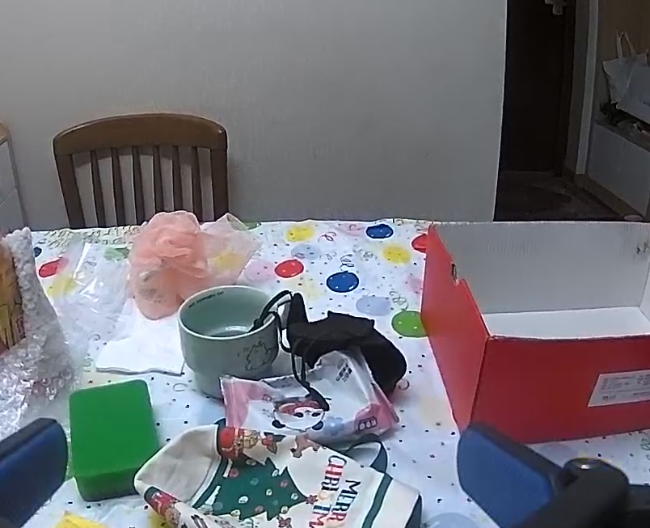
1. Locate a pink bath puff and estimate the distance from the camera (cm).
(170, 252), 58.5 cm
2. At which pixel can you see the pink cartoon pouch, and how far away, in cm?
(307, 406), 45.6 cm
3. In the actual world, the spot at (370, 110) is how far from the spot at (100, 11)?
Just about 68.2 cm.
4. Estimate the real-world distance between the green sponge at pixel (111, 436) and the spot at (490, 278).
It's about 39.1 cm.
5. Camera distance of the spot at (54, 138)?
Depth: 131.5 cm.
